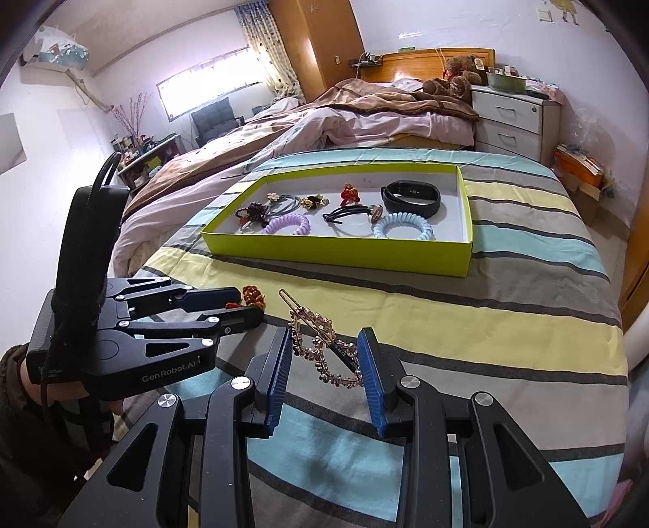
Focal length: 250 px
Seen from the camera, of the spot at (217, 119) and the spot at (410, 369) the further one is the spot at (217, 119).
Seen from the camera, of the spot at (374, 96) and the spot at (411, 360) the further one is the spot at (374, 96).
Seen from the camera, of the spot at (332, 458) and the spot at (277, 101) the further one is the spot at (277, 101).
